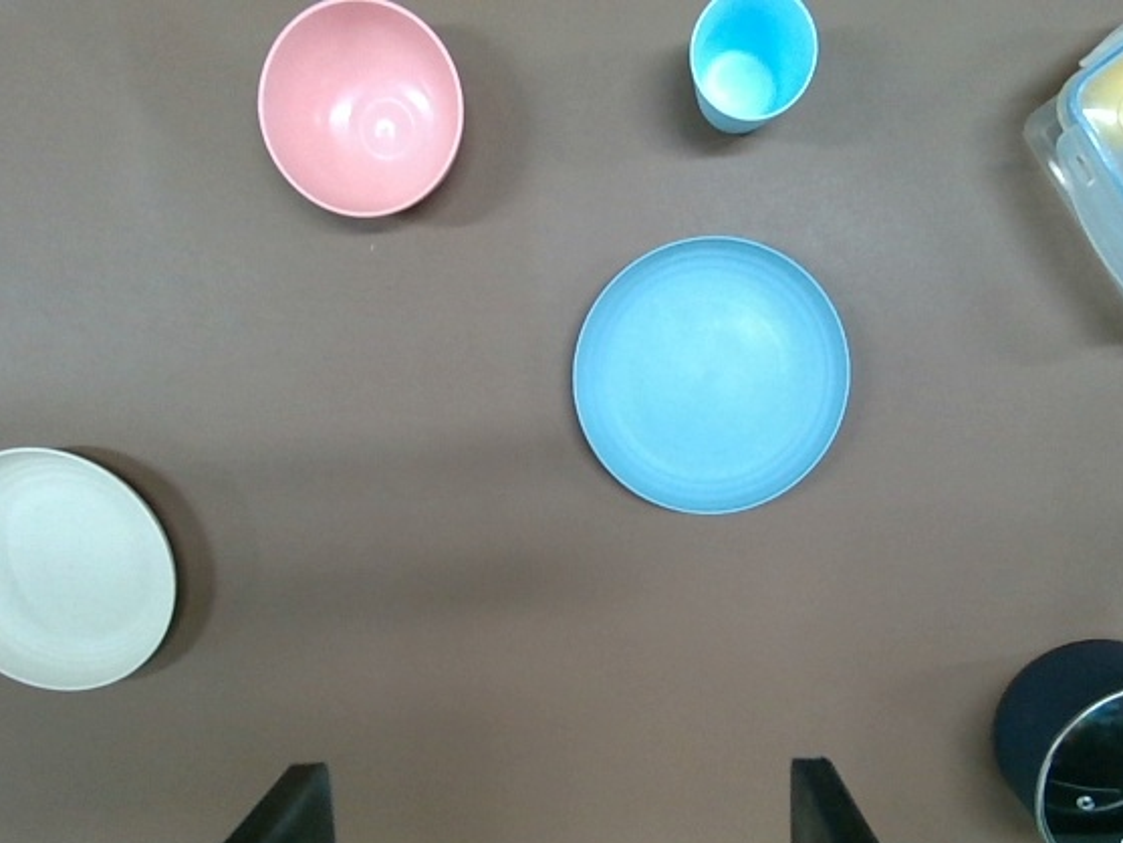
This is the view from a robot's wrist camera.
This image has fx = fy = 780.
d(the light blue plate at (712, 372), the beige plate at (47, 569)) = 55.0 centimeters
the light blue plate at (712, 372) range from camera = 58.7 centimeters
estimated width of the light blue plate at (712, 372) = 20.4 centimeters
